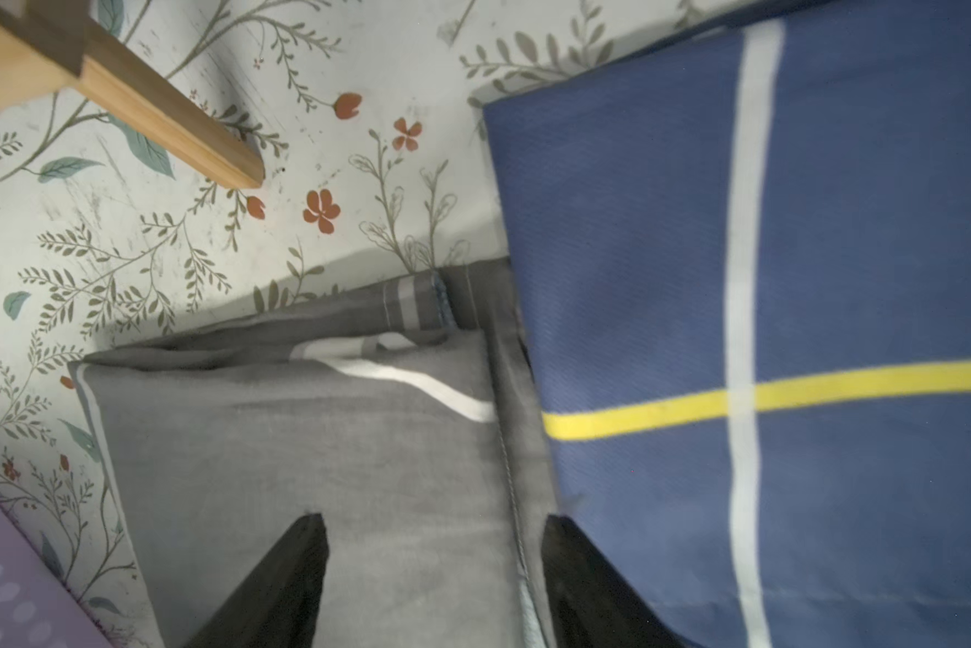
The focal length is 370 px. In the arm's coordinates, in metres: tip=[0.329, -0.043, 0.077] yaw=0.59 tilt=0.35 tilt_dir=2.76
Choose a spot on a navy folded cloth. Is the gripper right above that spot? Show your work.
Navy folded cloth: at (727, 229)
Spot straight below the gripper: (467, 448)
Offset right in the picture ≈ 0.078 m
Offset up in the picture ≈ 0.074 m
Picture right, in the arm's axes = (cos(yaw), sin(yaw)) = (cos(0.59), sin(0.59)) = (0.831, 0.556)
Picture up, in the arm's axes = (-sin(yaw), cos(yaw)) = (-0.556, 0.831)
Move = offset right * picture right + offset up * picture up = 0.078 * (0.831, 0.556) + 0.074 * (-0.556, 0.831) = (0.024, 0.105) m
Goal = tip + move = (0.329, -0.043) + (0.024, 0.105) = (0.353, 0.062) m
Length of the move = sqrt(0.024^2 + 0.105^2) = 0.108 m
Lined up (within 0.02 m)? 0.108 >= 0.02, so no
